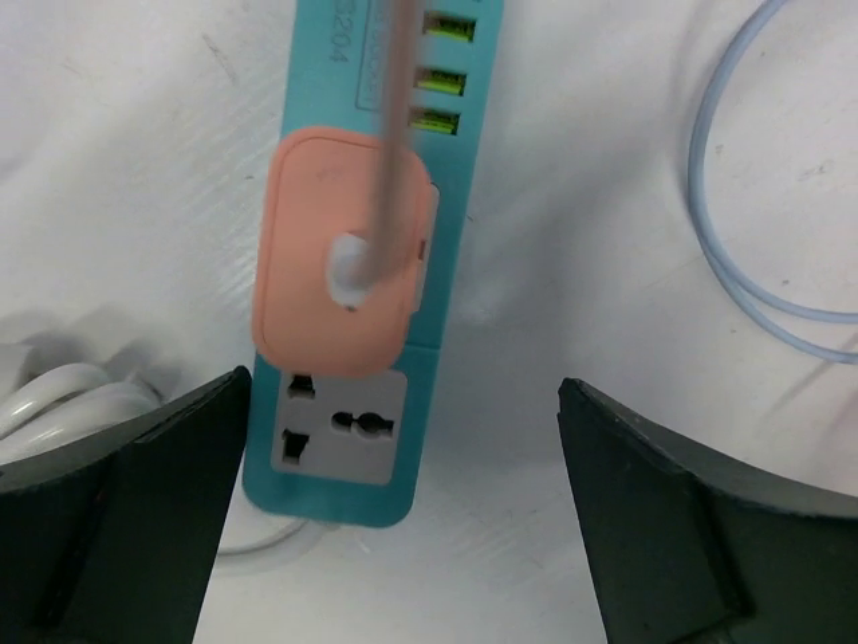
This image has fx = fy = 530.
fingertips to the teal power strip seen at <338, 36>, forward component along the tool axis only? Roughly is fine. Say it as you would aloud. two inches
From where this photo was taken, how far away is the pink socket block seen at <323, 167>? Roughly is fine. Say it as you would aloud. four inches
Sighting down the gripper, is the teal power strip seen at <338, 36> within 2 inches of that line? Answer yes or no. no
